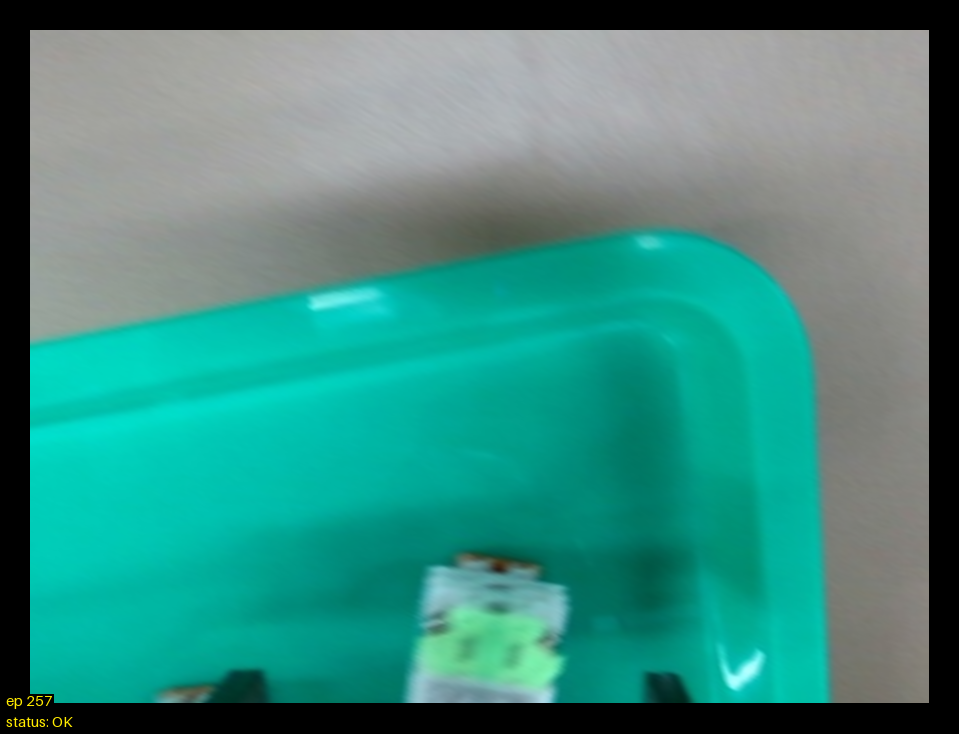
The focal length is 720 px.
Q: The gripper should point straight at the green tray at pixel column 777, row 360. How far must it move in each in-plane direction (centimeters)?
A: right: 7.2, up: 7.6
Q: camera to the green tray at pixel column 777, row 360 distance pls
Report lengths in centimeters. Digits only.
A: 16.0
